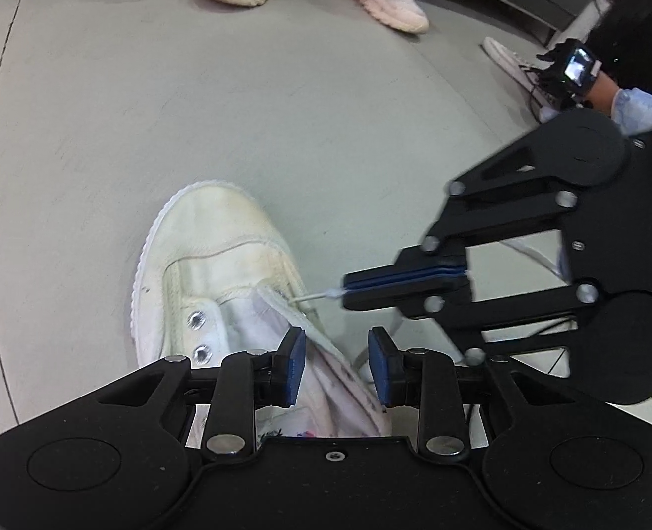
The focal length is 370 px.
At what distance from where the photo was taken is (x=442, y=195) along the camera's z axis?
379mm

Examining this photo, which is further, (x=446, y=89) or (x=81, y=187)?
(x=446, y=89)

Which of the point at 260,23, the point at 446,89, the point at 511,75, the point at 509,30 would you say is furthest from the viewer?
the point at 509,30

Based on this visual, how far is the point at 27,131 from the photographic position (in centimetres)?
23.1

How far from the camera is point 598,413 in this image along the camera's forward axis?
6.1 centimetres

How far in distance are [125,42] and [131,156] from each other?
18.2 cm

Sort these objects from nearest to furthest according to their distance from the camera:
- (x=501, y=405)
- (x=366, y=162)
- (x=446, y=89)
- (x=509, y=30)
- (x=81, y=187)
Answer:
(x=501, y=405), (x=81, y=187), (x=366, y=162), (x=446, y=89), (x=509, y=30)

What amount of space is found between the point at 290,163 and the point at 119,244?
6.32 inches

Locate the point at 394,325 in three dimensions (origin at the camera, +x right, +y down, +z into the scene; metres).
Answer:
(0.051, 0.046, 0.277)

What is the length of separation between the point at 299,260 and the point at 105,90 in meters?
0.25

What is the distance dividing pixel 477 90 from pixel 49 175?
642mm

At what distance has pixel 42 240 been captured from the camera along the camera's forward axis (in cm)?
20.5

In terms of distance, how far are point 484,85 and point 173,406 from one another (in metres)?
0.73

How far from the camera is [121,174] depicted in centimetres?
25.2

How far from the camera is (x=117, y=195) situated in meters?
0.24

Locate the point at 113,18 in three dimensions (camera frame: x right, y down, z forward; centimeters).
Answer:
(-26.5, -29.9, 33.3)

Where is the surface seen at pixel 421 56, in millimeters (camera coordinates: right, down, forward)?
(163, -355, 555)

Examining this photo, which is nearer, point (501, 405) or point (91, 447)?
point (91, 447)

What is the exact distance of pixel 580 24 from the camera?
0.96 metres

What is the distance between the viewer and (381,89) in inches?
17.36

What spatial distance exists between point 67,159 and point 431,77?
1.684ft

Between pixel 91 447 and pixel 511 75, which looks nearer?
pixel 91 447

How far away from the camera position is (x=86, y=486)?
0.04 metres
